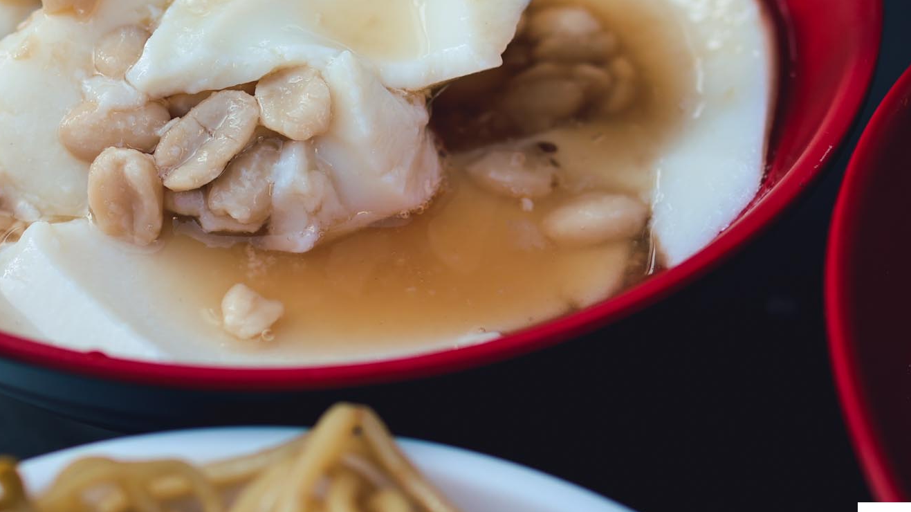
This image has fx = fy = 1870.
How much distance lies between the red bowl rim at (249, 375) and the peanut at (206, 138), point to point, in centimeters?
3.7 cm
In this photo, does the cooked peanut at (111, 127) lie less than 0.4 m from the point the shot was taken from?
yes
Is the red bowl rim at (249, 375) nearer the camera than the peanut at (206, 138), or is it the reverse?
the red bowl rim
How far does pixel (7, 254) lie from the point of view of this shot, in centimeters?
20.8 cm
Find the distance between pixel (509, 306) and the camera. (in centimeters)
21.0 cm
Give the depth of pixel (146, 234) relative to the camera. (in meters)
0.206 m
